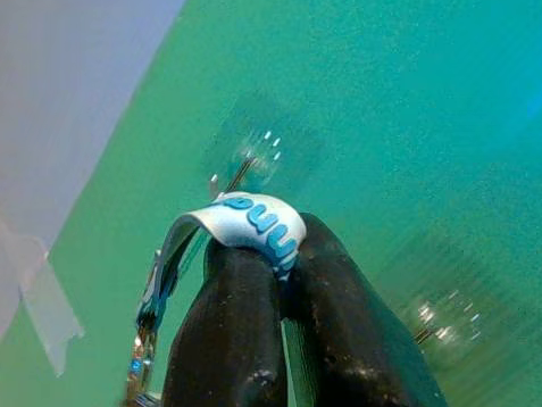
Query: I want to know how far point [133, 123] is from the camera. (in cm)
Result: Its depth is about 26.3 centimetres.
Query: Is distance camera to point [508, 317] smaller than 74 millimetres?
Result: no
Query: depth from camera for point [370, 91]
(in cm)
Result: It's about 18.1 centimetres away.
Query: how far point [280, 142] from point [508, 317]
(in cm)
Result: Looks like 10.9 centimetres.
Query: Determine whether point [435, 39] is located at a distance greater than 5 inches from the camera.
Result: yes
